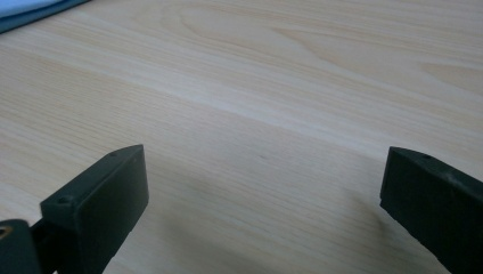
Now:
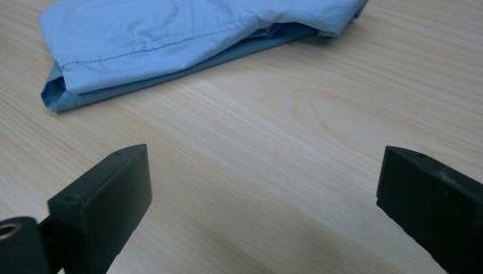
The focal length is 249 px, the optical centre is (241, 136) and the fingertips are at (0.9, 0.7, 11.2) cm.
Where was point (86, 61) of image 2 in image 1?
out of view
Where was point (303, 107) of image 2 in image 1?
[172, 18]
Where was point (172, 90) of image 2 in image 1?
[49, 24]
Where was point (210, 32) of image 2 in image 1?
out of view
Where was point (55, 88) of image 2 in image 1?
out of view
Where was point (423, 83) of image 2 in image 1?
out of view
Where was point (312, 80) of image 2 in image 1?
out of view
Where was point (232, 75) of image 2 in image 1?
[109, 5]
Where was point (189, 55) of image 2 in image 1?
out of view
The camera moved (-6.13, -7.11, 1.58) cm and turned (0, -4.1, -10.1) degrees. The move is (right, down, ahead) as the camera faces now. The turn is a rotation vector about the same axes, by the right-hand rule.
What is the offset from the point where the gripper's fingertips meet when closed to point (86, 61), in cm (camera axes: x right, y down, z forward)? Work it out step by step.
Same point in image 1: out of view, so can't triangulate
Depth by eye ~ 17.0 cm
Right of the camera = (x - centre x) * depth / focal length = (86 - 241) * 17.0 / 249 = -10.6 cm
Down from the camera = (y - centre y) * depth / focal length = (61 - 136) * 17.0 / 249 = -5.1 cm
Offset = (right, down, depth) - fingertips = (-10.6, -5.1, 17.0) - (0.9, 0.7, 11.2) = (-11.5, -5.8, 5.8) cm
Between the fingers? no
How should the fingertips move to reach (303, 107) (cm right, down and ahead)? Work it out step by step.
Same point in image 1: (172, 18)
Lens distortion: small
Without the rotation = (172, 18) rotated by (0, 4.1, 10.1) degrees = (212, 11)
Parallax in y = 11 - 107 = -96 px
Pixels from centre = 11 - 136 = -125 px
Depth = (focal length * move down - pixels from centre * move ahead) / parallax = (249 * (-7.11) - (-125) * 1.58) / (-96) = (-1770.39 - (-197.5)) / (-96) = -1572.89 / (-96) = 16.4 cm
Right of the camera = (x - centre x) * depth / focal length = (303 - 241) * 16.4 / 249 = 4.1 cm
Down from the camera = (y - centre y) * depth / focal length = (107 - 136) * 16.4 / 249 = -1.9 cm
Offset = (right, down, depth) - fingertips = (4.1, -1.9, 16.4) - (0.9, 0.7, 11.2) = (3.2, -2.6, 5.2) cm
Between the fingers? no
